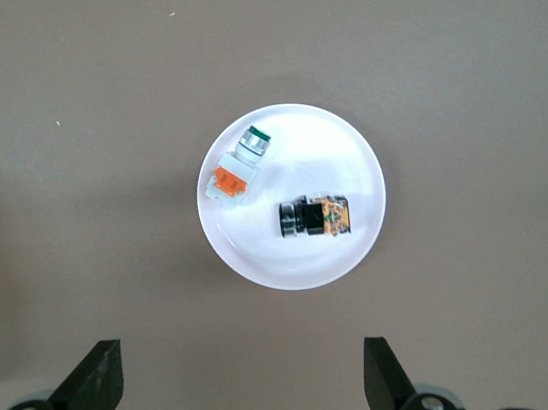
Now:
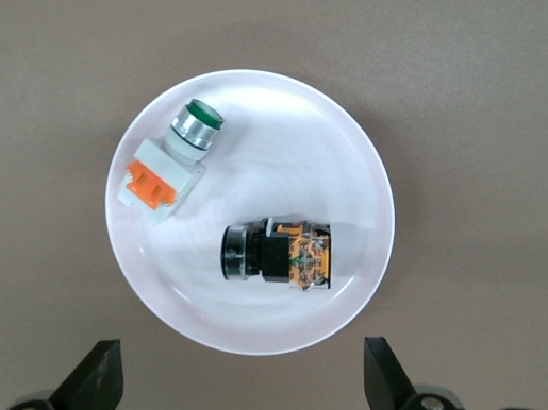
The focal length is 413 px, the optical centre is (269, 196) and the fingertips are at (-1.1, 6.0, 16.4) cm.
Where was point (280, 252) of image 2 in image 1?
[317, 212]
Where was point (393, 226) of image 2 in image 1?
[384, 192]
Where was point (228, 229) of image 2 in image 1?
[281, 205]
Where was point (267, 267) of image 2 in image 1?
[310, 223]
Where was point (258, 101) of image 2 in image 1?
[290, 122]
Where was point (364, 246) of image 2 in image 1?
[367, 206]
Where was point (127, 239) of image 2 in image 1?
[210, 222]
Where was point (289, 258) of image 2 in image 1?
[323, 216]
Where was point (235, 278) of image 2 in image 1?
[289, 236]
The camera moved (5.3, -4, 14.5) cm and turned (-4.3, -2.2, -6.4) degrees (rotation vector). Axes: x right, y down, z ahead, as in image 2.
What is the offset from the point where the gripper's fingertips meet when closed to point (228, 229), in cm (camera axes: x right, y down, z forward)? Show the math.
Match in image 1: (281, 205)
Lens distortion: small
Without the rotation = (281, 205) rotated by (4.3, 2.2, 6.4) degrees = (298, 176)
Parallax in x = 298 − 228 = 70 px
Pixels from centre = 298 − 269 = 29 px
Depth = (focal length × move right − pixels from centre × move ahead) ÷ parallax = (413 × 5.3 − 29 × 14.5) ÷ 70 = (2188.9 − 420.5) ÷ 70 = 1768.4 ÷ 70 = 25.3 cm
Right of the camera = (x − centre x) × depth ÷ focal length = (228 − 269) × 25.3 ÷ 413 = -2.5 cm
Down from the camera = (y − centre y) × depth ÷ focal length = (229 − 196) × 25.3 ÷ 413 = 2.0 cm
Offset = (right, down, depth) − fingertips = (-2.5, 2.0, 25.3) − (-1.1, 6.0, 16.4) = (-1.4, -4.0, 8.9) cm
If I closed now, would that point be between the fingertips? no
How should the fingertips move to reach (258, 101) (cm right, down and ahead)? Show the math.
Match in image 1: (290, 122)
Lens distortion: small
Without the rotation = (290, 122) rotated by (4.3, 2.2, 6.4) degrees = (316, 93)
Parallax in x = 316 − 258 = 58 px
Pixels from centre = 316 − 269 = 47 px
Depth = (focal length × move right − pixels from centre × move ahead) ÷ parallax = (413 × 5.3 − 47 × 14.5) ÷ 58 = (2188.9 − 681.5) ÷ 58 = 1507.4 ÷ 58 = 26.0 cm
Right of the camera = (x − centre x) × depth ÷ focal length = (258 − 269) × 26.0 ÷ 413 = -0.7 cm
Down from the camera = (y − centre y) × depth ÷ focal length = (101 − 196) × 26.0 ÷ 413 = -6.0 cm
Offset = (right, down, depth) − fingertips = (-0.7, -6.0, 26.0) − (-1.1, 6.0, 16.4) = (0.4, -12.0, 9.6) cm
If I closed now, would that point be between the fingertips? no
